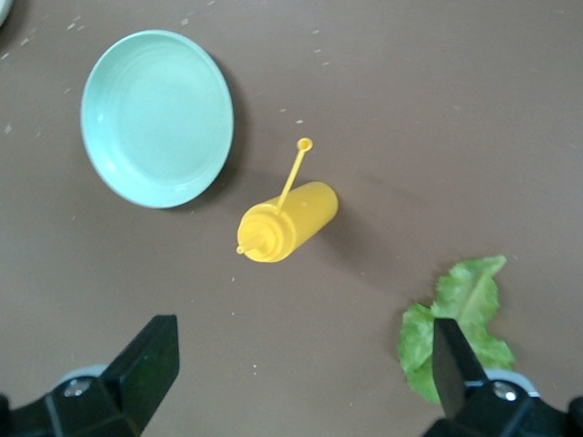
Prompt: If the lettuce were slid straight toward the yellow squeeze bottle at (x=281, y=223), would it move right or left across the image?
a: left b: right
Response: a

Prompt: Which of the yellow squeeze bottle at (x=281, y=223) or the lettuce sits with a smaller gap to the image's lower border?
a: the lettuce b: the yellow squeeze bottle
Response: a

Prompt: Were the wrist camera rolled upside down about its lens axis, would the yellow squeeze bottle at (x=281, y=223) show up to the right or left of the lettuce?
a: left b: right
Response: b

